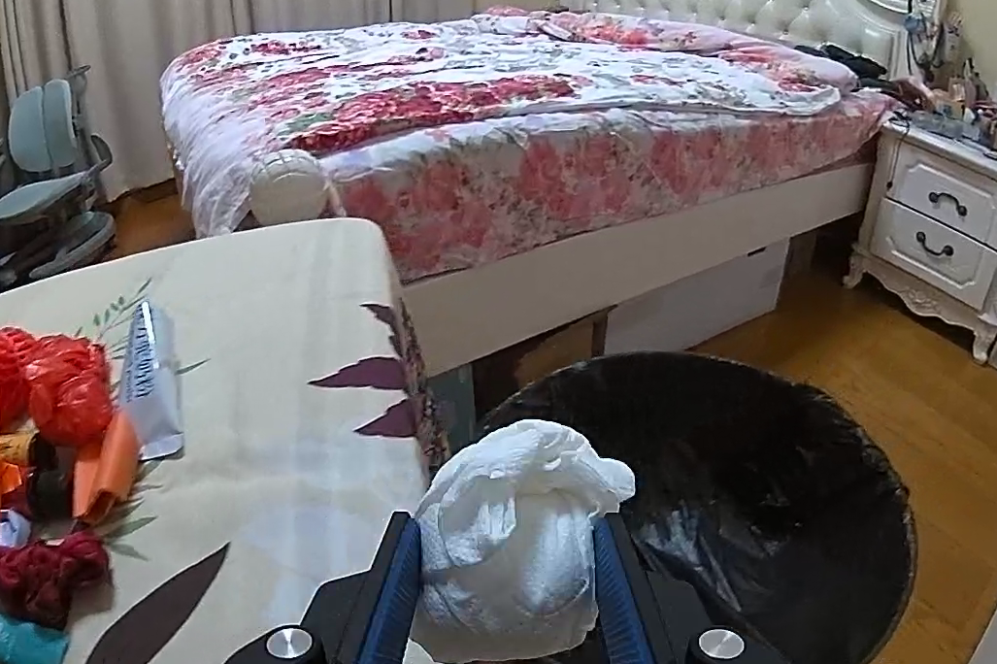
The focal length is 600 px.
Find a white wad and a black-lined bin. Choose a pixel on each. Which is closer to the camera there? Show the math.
White wad: pixel (515, 544), depth ≈ 11.0 cm
Black-lined bin: pixel (797, 495), depth ≈ 40.1 cm
Comparison: 11.0 < 40.1
Closer to the camera: white wad
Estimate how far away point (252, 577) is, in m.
0.204
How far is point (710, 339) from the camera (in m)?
1.440
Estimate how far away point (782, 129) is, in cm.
112.9
